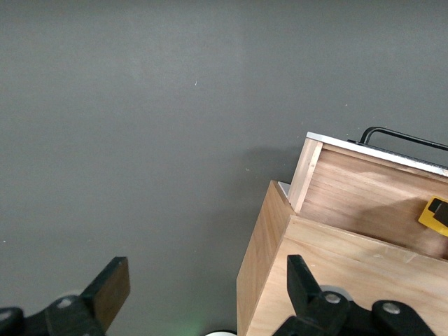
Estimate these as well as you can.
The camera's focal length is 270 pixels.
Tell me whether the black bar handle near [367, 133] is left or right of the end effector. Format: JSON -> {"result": "right"}
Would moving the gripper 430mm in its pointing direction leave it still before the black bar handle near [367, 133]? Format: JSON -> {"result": false}
